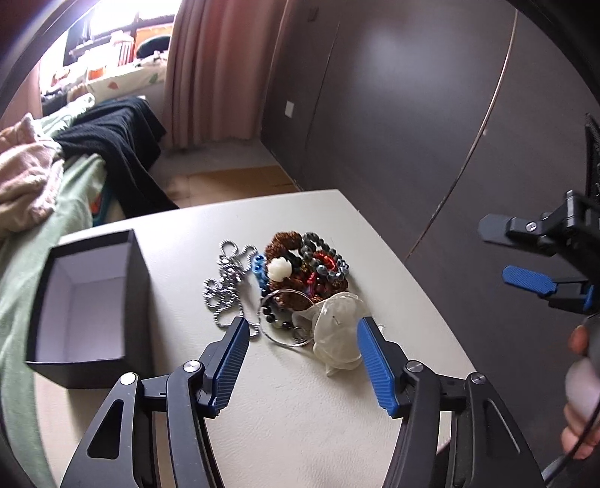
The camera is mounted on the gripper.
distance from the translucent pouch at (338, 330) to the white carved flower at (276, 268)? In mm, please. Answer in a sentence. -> distance from the translucent pouch at (338, 330) to the white carved flower at (276, 268) is roughly 64 millimetres
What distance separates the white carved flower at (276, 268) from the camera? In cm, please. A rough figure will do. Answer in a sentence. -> In this image, the depth of the white carved flower at (276, 268) is roughly 17 centimetres.
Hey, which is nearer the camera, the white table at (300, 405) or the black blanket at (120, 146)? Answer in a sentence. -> For the white table at (300, 405) versus the black blanket at (120, 146), closer to the camera is the white table.
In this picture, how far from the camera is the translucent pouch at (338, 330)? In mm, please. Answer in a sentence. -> The camera sees the translucent pouch at (338, 330) at a depth of 163 millimetres.
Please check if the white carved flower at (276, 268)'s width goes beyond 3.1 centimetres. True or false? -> False.
